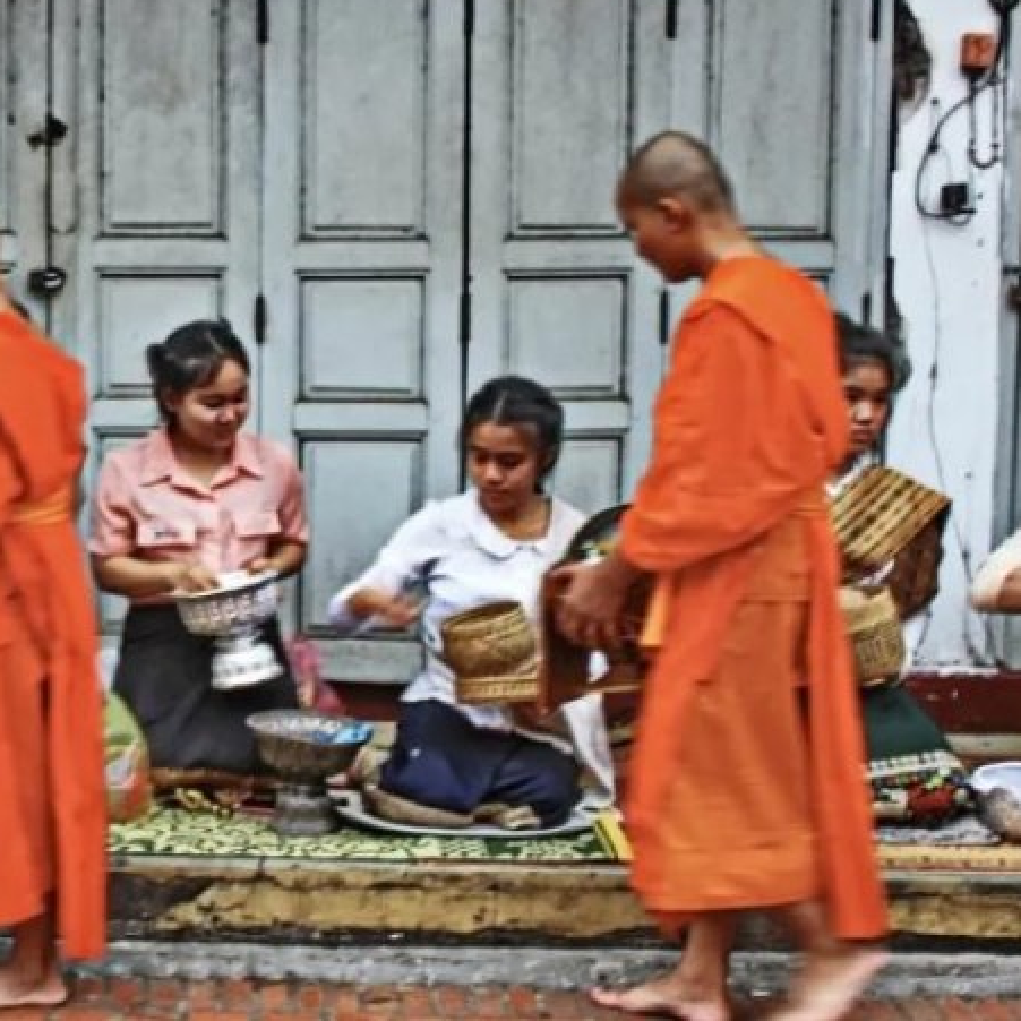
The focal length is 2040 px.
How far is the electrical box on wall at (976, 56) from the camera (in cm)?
608.6
